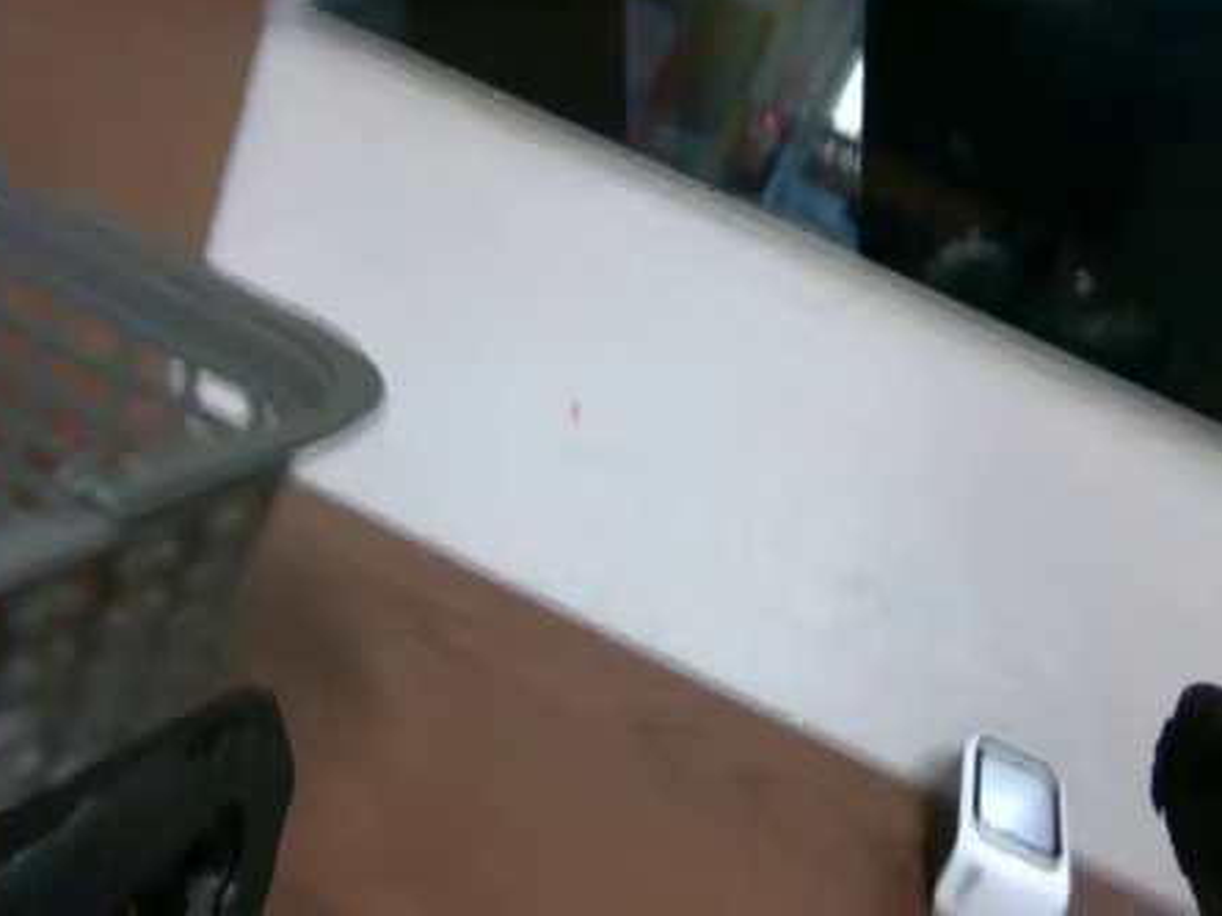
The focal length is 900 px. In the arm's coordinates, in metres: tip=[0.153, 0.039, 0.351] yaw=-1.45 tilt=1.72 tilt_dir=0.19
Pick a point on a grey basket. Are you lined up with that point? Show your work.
Grey basket: pixel (81, 393)
Where the gripper would land if it went straight down: below the picture
Gap right in the picture ~ -0.243 m
Gap up in the picture ~ 0.304 m
Picture right, in the arm's axes = (cos(yaw), sin(yaw)) = (cos(-1.45), sin(-1.45)) = (0.121, -0.993)
Picture up, in the arm's axes = (-sin(yaw), cos(yaw)) = (0.993, 0.121)
Move = gap right * picture right + gap up * picture up = -0.243 * (0.121, -0.993) + 0.304 * (0.993, 0.121) = (0.272, 0.278) m
Goal = tip + move = (0.153, 0.039) + (0.272, 0.278) = (0.425, 0.317) m
Distance to move = sqrt(0.272**2 + 0.278**2) = 0.389 m
Lined up (within 0.02 m)? 0.389 >= 0.02, so no
